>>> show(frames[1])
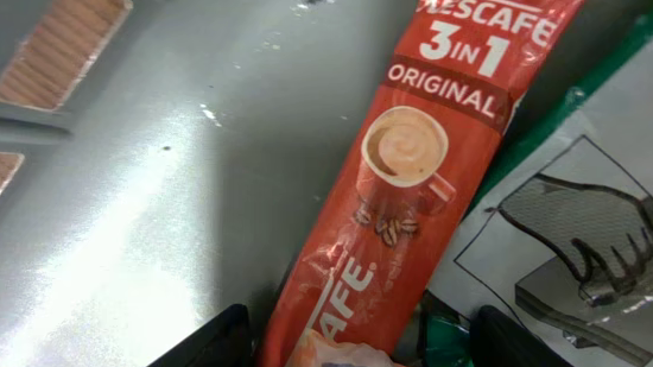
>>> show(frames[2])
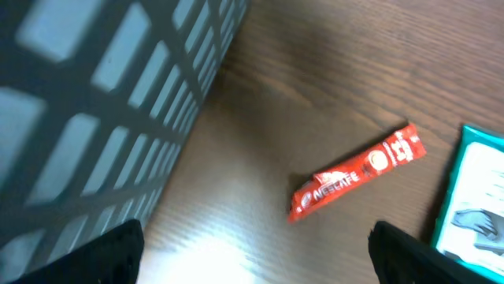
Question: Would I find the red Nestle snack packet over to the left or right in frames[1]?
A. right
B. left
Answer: A.

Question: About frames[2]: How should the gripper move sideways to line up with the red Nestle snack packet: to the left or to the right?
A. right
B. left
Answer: A.

